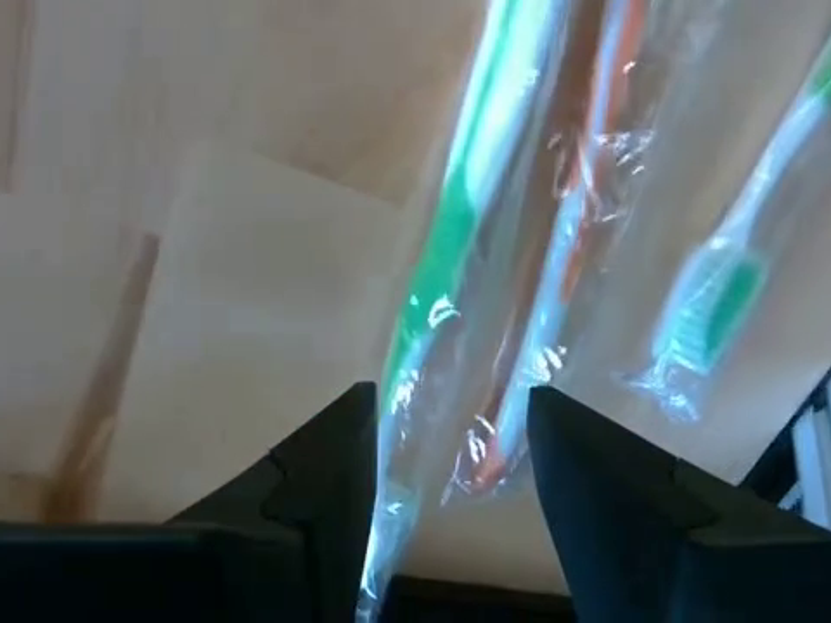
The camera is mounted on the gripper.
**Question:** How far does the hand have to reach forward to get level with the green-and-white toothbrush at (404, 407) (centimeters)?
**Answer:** 2.3 cm

